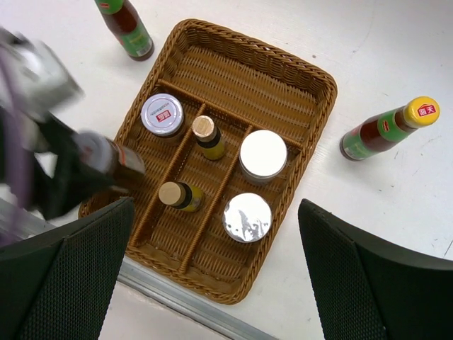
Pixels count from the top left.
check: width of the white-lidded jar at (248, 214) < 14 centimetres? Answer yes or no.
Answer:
Yes
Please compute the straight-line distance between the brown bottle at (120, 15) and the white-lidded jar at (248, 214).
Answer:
34.8 centimetres
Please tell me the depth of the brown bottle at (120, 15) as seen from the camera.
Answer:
41.0 centimetres
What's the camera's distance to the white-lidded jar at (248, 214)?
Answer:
32.4 centimetres
